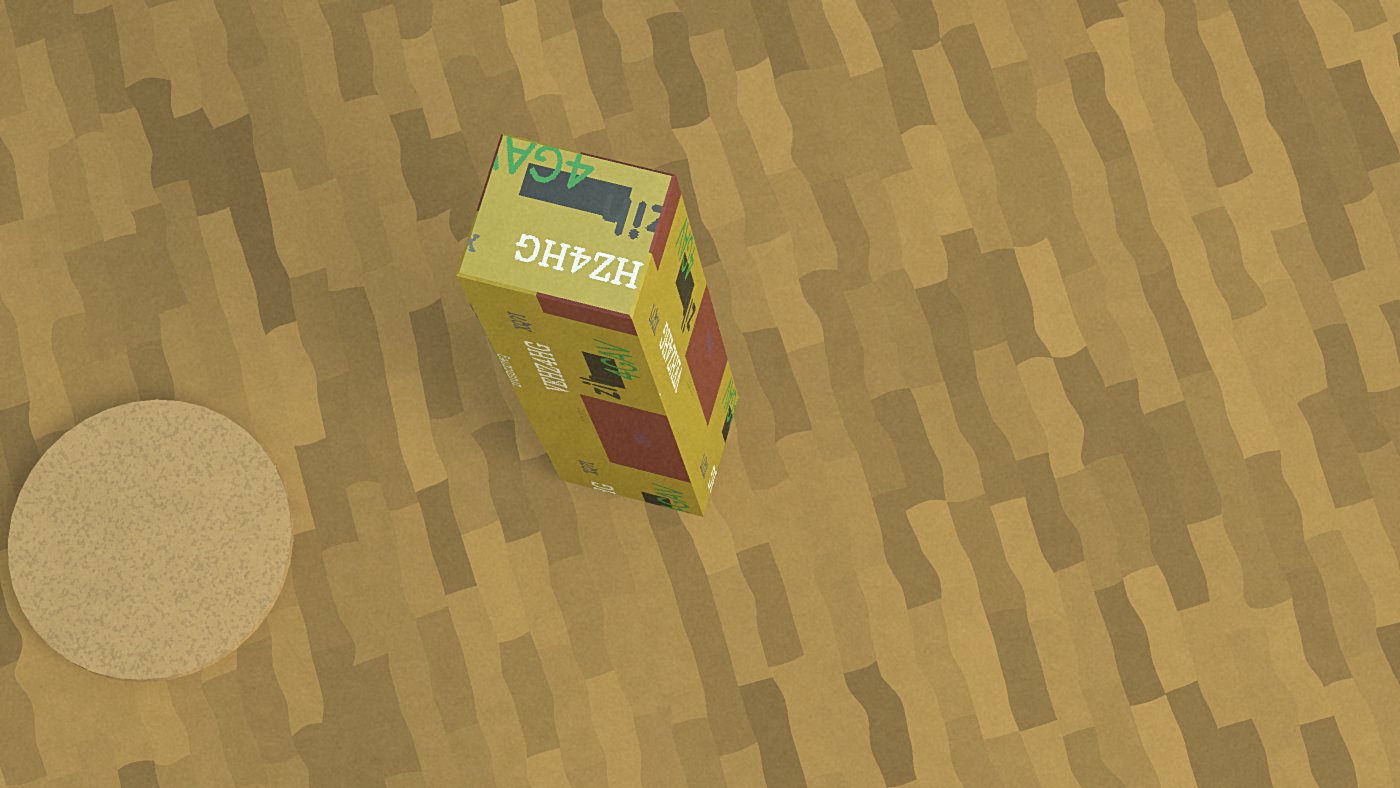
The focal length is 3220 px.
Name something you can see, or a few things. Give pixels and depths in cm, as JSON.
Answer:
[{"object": "coaster", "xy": [150, 541], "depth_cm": 97.3}]

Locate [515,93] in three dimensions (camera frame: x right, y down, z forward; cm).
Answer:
(-5.8, -9.4, 100.8)

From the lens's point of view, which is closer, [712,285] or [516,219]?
[516,219]

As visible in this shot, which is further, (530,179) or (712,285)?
(712,285)

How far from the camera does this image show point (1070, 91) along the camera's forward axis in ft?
3.253

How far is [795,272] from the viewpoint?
0.983 m

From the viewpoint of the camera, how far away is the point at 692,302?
855 millimetres

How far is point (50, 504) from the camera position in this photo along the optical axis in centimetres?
97.9

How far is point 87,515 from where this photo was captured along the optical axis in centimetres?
97.7

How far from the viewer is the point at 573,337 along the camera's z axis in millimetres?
810

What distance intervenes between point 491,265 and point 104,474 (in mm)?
241

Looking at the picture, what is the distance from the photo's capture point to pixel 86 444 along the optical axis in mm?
984

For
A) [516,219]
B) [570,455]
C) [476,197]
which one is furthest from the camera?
[476,197]

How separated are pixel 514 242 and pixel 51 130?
286mm

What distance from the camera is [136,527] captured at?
97.5cm

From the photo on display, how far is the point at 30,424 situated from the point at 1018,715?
315mm

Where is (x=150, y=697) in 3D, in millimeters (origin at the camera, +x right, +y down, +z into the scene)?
(-164, 91, 963)
